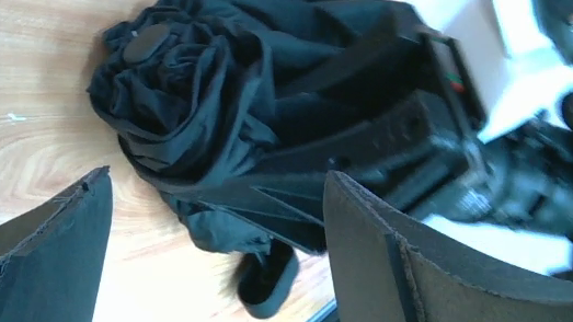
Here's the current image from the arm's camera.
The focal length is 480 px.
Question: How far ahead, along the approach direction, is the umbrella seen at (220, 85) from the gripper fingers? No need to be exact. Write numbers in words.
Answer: fifty millimetres

